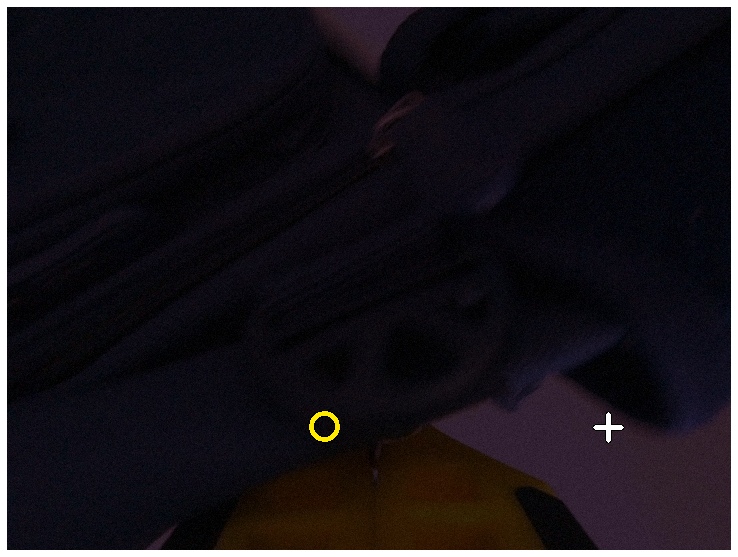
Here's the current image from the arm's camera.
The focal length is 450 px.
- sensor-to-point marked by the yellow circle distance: 60 millimetres
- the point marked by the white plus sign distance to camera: 228 millimetres
